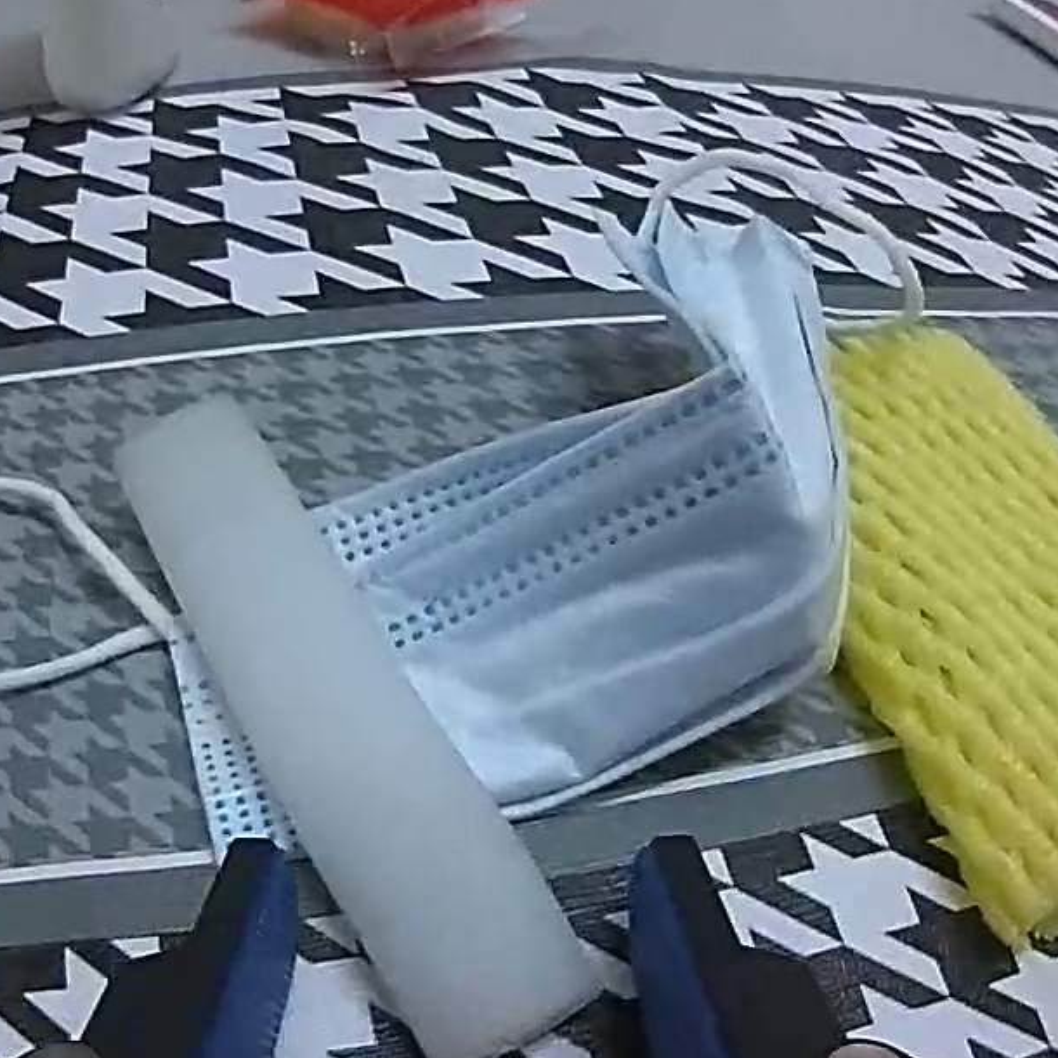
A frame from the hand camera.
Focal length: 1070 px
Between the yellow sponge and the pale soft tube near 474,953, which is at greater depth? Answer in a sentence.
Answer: For the yellow sponge versus the pale soft tube near 474,953, the deeper object is the yellow sponge.
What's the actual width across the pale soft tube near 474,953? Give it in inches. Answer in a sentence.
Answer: In reality, the pale soft tube near 474,953 is 0.8 in wide.
